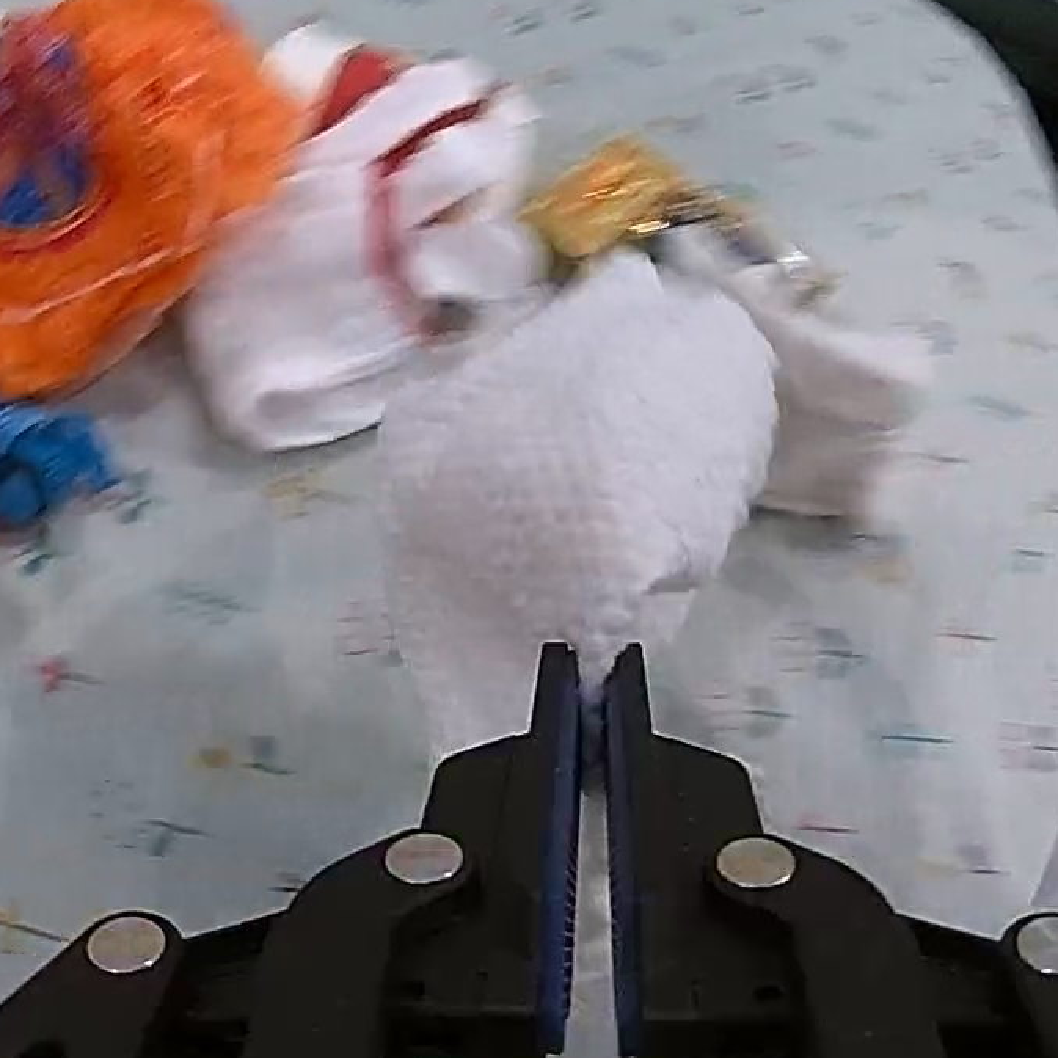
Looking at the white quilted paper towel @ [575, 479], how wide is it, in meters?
about 0.053 m

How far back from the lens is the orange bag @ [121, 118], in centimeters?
about 20.4 cm

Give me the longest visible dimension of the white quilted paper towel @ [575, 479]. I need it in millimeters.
about 77 mm

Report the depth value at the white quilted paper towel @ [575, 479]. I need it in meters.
about 0.138 m

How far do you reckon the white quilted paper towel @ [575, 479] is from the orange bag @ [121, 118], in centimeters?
about 15.2 cm

